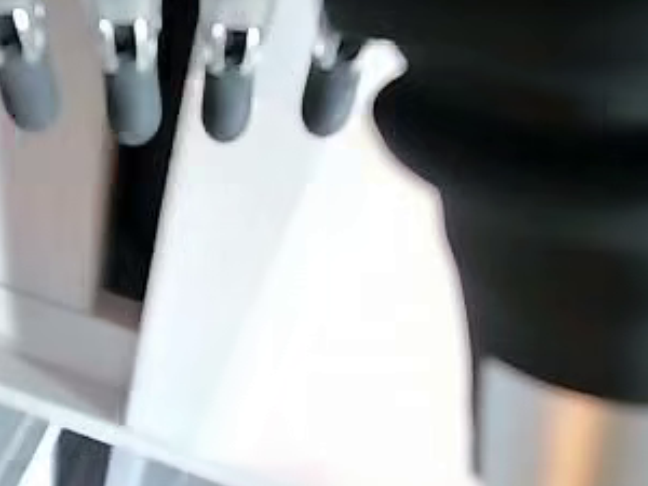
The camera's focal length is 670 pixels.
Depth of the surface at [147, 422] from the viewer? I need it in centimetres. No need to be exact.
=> Approx. 29 centimetres.
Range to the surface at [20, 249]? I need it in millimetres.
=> Approx. 270 millimetres.
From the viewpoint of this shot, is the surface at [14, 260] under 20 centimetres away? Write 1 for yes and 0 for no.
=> 0
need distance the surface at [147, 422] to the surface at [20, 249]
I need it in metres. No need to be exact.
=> Approx. 0.09 metres.
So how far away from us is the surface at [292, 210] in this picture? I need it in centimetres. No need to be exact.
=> Approx. 21 centimetres.
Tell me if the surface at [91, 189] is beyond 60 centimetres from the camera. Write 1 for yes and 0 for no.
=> 0
